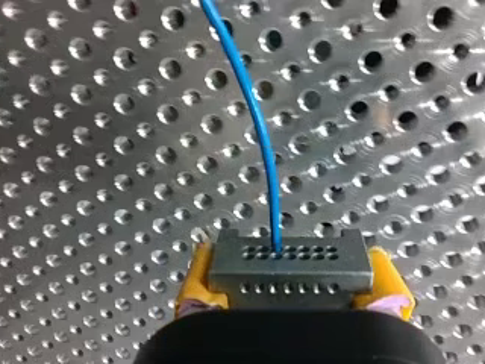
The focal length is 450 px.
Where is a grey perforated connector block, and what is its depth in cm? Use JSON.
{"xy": [311, 276], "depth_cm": 11.2}
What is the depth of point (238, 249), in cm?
12.2
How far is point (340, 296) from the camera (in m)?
0.115
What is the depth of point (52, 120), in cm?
21.3
